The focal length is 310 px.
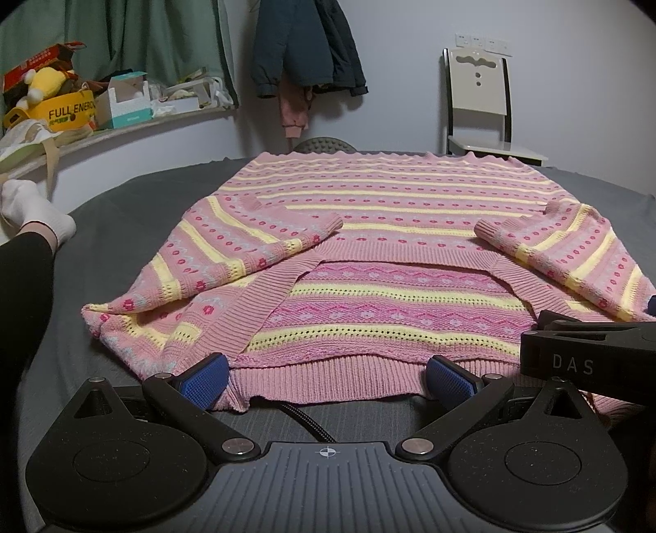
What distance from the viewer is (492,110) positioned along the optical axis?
126.9cm

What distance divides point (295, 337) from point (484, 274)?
0.473ft

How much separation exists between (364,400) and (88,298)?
0.786 ft

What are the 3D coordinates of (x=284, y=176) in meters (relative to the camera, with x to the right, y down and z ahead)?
(-0.064, -0.160, 0.435)

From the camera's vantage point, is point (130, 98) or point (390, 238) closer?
point (390, 238)

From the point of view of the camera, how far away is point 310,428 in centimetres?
12.9

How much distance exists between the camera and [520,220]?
0.832 feet

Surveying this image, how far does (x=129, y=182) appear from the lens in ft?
1.981

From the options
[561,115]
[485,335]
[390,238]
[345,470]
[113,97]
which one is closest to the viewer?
[345,470]

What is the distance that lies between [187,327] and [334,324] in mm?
87

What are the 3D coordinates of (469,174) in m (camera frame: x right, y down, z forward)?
(0.219, -0.168, 0.415)

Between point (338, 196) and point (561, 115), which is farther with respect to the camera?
point (561, 115)

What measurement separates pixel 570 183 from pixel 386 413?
572 millimetres

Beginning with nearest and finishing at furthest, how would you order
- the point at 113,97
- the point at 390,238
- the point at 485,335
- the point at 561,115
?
the point at 485,335
the point at 390,238
the point at 113,97
the point at 561,115

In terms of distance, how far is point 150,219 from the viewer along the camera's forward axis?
1.125 ft

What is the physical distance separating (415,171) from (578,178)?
0.409 metres

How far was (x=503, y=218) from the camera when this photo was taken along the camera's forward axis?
0.902ft

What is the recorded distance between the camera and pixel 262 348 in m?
0.165

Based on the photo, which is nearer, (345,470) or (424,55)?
(345,470)

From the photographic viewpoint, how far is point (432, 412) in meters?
0.132

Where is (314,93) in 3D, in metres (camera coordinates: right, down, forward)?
(-0.067, -0.947, 1.315)

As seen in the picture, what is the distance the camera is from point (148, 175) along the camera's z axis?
62.3 centimetres

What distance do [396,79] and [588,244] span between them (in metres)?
1.569
